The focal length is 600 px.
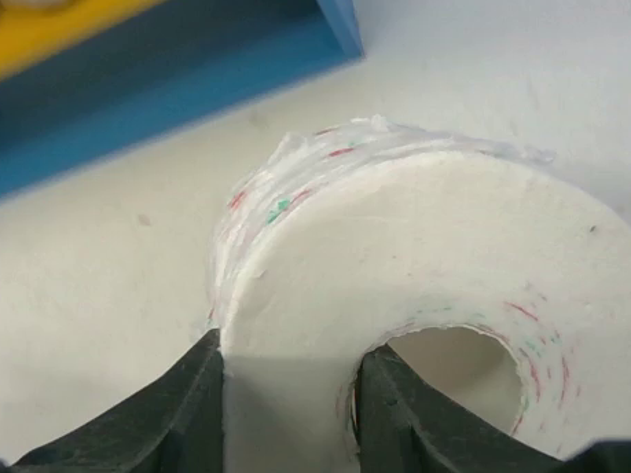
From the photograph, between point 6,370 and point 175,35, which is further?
point 175,35

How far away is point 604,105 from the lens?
0.398 meters

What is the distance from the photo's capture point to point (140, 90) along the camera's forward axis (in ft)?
1.819

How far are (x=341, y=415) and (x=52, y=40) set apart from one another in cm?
38.3

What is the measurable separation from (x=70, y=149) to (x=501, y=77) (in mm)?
387

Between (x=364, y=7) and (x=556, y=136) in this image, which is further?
(x=364, y=7)

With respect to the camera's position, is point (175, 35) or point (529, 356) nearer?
point (529, 356)

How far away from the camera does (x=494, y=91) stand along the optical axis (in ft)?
1.417

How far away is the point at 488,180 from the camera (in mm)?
126

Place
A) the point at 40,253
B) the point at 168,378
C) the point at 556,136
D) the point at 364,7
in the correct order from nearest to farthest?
the point at 168,378 → the point at 556,136 → the point at 364,7 → the point at 40,253

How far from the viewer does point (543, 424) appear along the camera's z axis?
0.151m

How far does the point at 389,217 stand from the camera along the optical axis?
12.5cm

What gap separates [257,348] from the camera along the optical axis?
0.126 m

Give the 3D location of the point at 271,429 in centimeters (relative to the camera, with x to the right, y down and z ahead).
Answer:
(-1.0, 4.3, 12.9)

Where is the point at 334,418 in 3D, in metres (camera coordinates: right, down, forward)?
(0.004, 0.041, 0.133)

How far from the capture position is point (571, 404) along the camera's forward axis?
0.149 metres

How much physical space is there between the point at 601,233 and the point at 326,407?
0.072 metres

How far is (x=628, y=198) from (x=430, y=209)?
0.983ft

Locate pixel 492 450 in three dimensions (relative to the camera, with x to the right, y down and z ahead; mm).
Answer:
(23, 27, 75)

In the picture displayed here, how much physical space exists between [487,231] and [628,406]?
0.065m

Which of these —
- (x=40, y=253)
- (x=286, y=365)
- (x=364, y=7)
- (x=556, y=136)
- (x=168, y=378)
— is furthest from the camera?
(x=40, y=253)

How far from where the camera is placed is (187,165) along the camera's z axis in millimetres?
517

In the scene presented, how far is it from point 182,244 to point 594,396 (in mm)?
387
